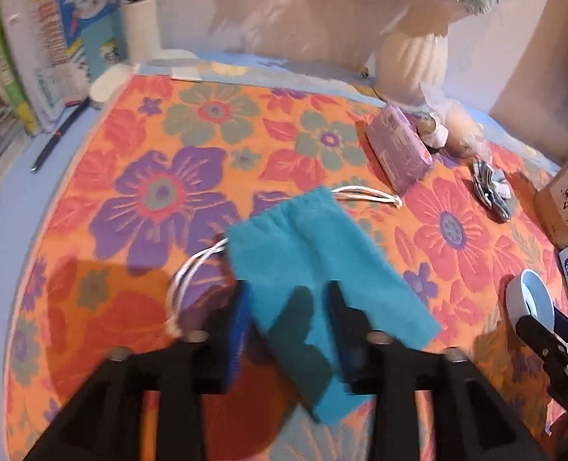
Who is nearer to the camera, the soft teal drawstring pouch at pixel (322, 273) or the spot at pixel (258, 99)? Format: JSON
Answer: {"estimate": "soft teal drawstring pouch at pixel (322, 273)"}
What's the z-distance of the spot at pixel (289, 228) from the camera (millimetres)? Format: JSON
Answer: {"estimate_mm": 157}
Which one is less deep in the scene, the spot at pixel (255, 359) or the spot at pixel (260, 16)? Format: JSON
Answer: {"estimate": "spot at pixel (255, 359)"}
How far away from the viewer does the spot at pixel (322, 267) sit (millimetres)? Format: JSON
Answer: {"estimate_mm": 145}
